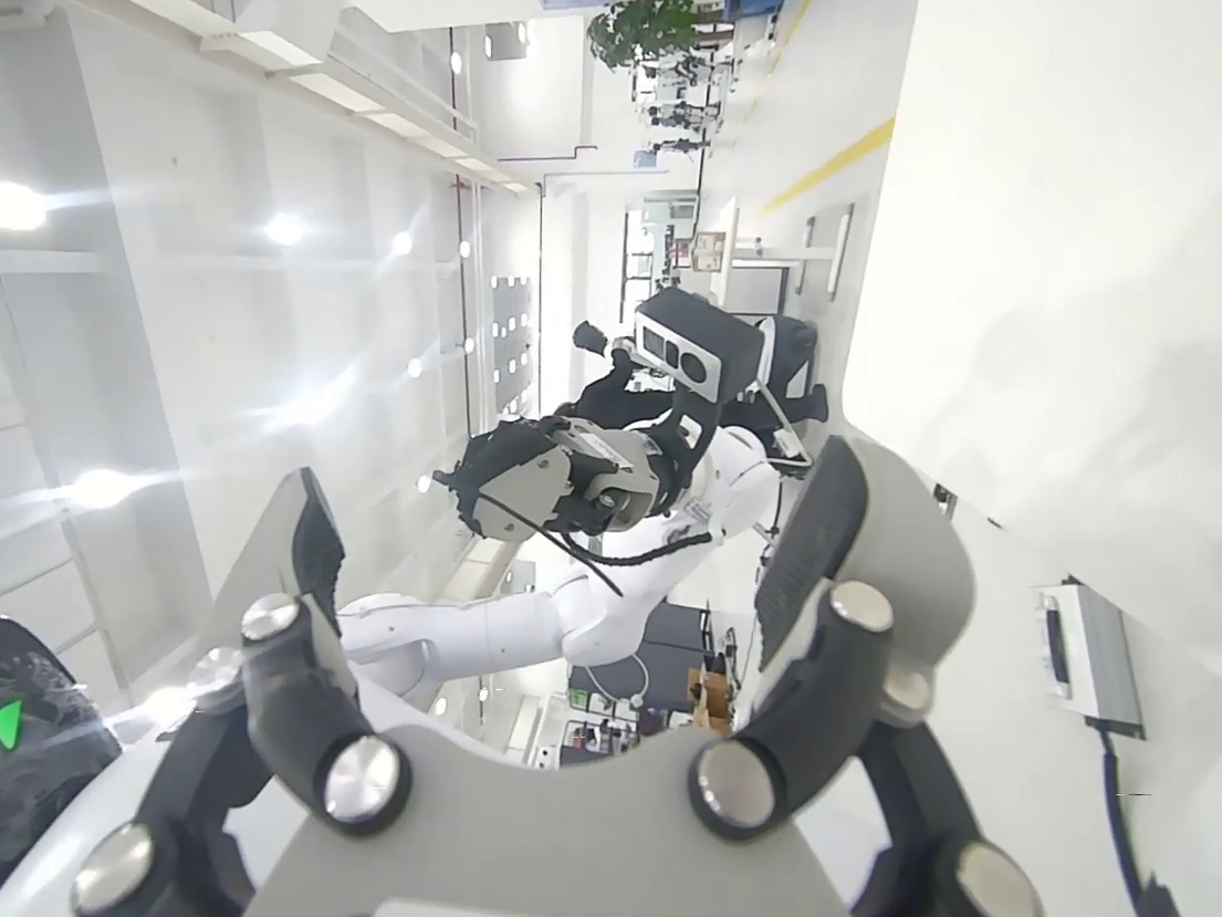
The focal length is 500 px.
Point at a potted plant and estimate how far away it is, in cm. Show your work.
Pixel: (654, 25)
Edges: (589, 41), (700, 13)
Apparent size = sqrt((700 - 589)**2 + (41 - 13)**2) = 114 px
True size ~ 103.9 cm
Distance = focal length * true size / apparent size = 500 * 103.9 / 114 = 455.7 cm
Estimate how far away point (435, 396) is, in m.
7.155
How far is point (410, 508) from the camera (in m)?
6.762
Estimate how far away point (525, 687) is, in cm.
605.1
